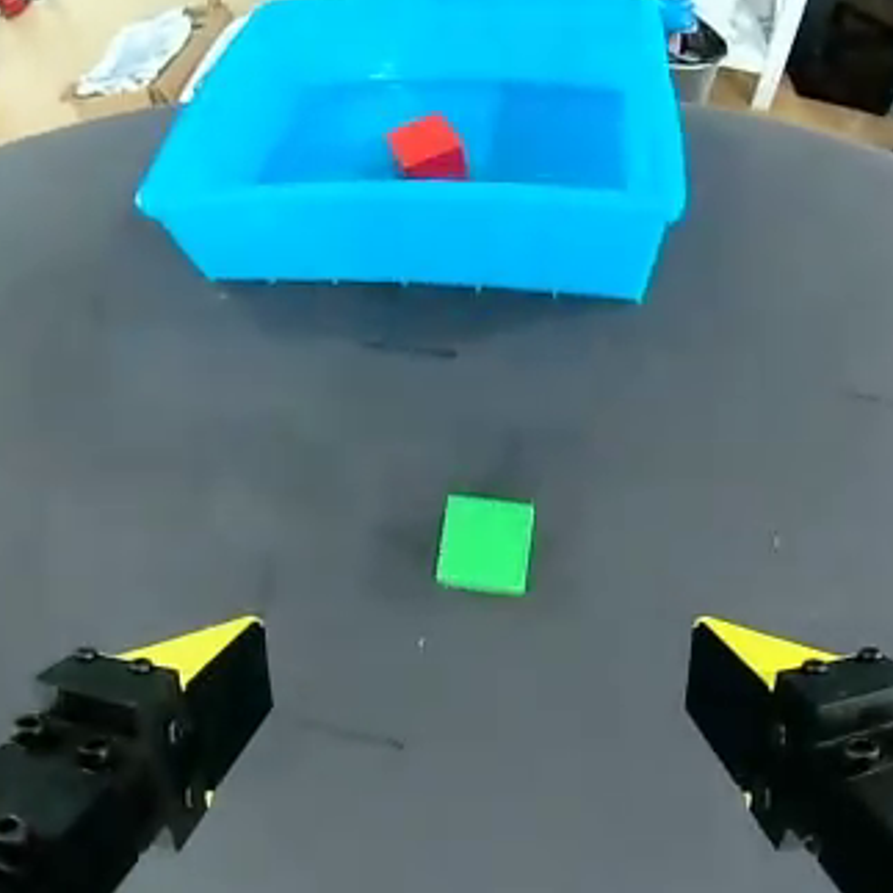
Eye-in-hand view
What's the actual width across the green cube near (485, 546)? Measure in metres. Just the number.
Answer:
0.029
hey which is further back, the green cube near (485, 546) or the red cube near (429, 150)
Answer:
red cube
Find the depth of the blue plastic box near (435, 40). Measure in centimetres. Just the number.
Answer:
27.9
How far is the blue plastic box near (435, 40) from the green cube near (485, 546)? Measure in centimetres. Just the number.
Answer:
27.6
